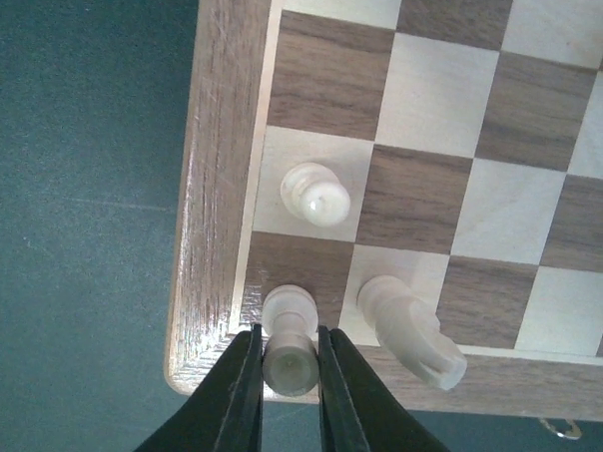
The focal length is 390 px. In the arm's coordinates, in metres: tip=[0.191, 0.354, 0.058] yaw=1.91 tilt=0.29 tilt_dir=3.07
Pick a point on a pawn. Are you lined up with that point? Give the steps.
Pawn: pixel (315, 198)
Going straight down, the gripper lands at: (290, 349)
Gap right in the image ≈ 0.005 m
Gap up in the image ≈ 0.038 m
Image right, in the arm's axes = (cos(yaw), sin(yaw)) = (cos(1.91), sin(1.91)) = (-0.333, 0.943)
Image up, in the arm's axes = (-sin(yaw), cos(yaw)) = (-0.943, -0.333)
Move = gap right × image right + gap up × image up = 0.005 × (-0.333, 0.943) + 0.038 × (-0.943, -0.333) = (-0.037, -0.008) m
Target = tip + move = (0.191, 0.354) + (-0.037, -0.008) = (0.154, 0.346) m
Distance to move = √((-0.037)² + (-0.008)²) = 0.038 m
Lined up (within 0.02 m)? 0.038 ≥ 0.02, so no
